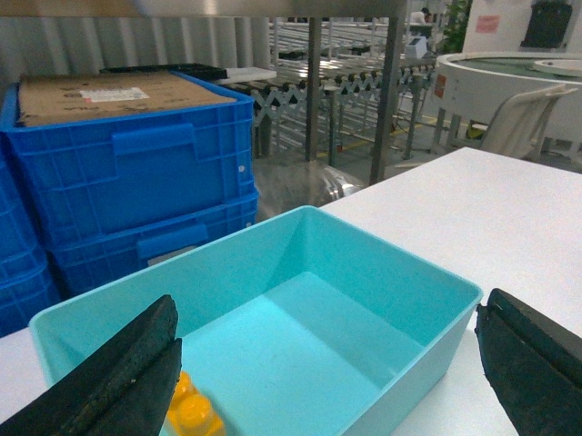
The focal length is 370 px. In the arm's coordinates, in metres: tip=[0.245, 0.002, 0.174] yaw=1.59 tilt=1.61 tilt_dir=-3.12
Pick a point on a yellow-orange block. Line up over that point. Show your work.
Yellow-orange block: pixel (192, 408)
Spot straight below the gripper: below the image
Gap right in the image: about -0.086 m
Gap up in the image: about 0.098 m
Image right, in the arm's axes = (cos(yaw), sin(yaw)) = (cos(1.59), sin(1.59)) = (-0.019, 1.000)
Image up, in the arm's axes = (-sin(yaw), cos(yaw)) = (-1.000, -0.019)
Move = gap right * image right + gap up * image up = -0.086 * (-0.019, 1.000) + 0.098 * (-1.000, -0.019) = (-0.096, -0.088) m
Target = tip + move = (0.245, 0.002) + (-0.096, -0.088) = (0.149, -0.086) m
Distance to move = sqrt((-0.096)^2 + (-0.088)^2) = 0.130 m
Lined up already (within 0.02 m)? 0.130 >= 0.02, so no
